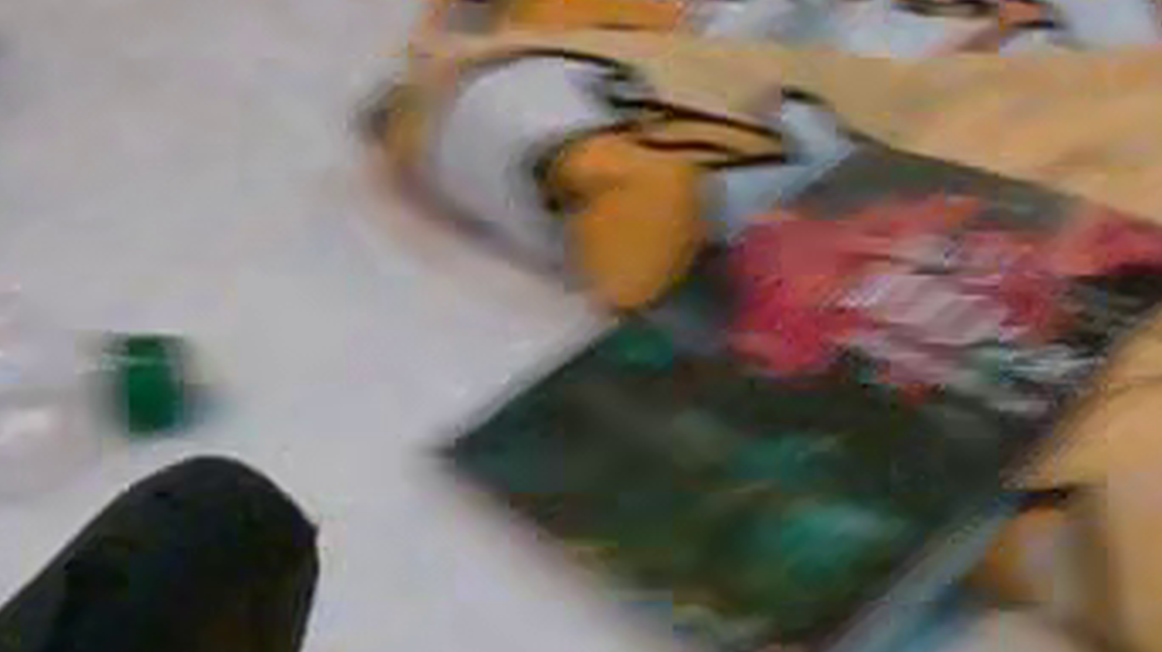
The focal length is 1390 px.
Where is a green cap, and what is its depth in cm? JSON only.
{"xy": [147, 368], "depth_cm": 40.3}
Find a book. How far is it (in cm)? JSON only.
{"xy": [783, 456], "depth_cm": 35.5}
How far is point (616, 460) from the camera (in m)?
0.371
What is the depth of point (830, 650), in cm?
31.1
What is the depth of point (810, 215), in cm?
43.1
